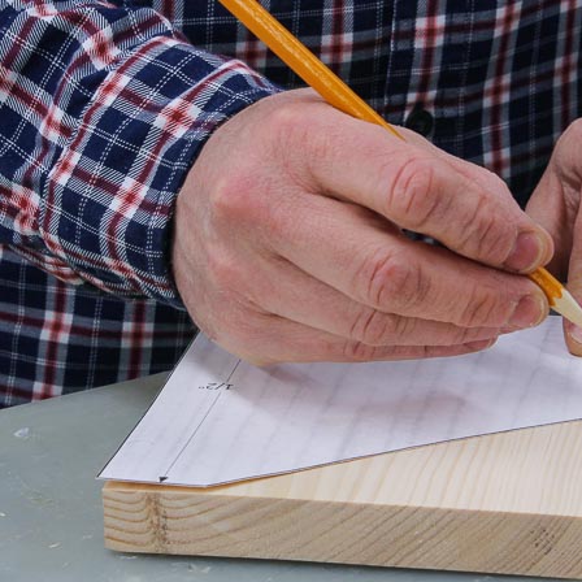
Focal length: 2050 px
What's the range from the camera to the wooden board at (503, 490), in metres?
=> ~0.56 metres
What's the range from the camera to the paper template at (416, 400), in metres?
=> ~0.62 metres
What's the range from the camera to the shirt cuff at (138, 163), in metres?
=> ~0.62 metres
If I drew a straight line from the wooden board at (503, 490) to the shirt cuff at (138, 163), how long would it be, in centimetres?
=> ~16 centimetres
